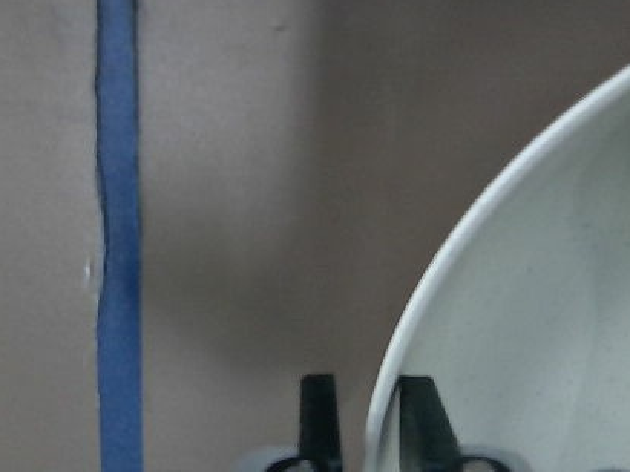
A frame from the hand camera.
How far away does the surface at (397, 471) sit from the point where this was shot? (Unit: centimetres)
Around 17 centimetres.
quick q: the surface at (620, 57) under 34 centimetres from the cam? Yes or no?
Yes.
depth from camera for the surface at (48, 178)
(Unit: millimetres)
Around 154 millimetres.
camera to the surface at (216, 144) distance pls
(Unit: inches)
Around 6 inches.
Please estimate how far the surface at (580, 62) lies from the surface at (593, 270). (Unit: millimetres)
Around 49 millimetres.
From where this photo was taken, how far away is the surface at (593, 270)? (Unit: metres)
Around 0.17 metres.
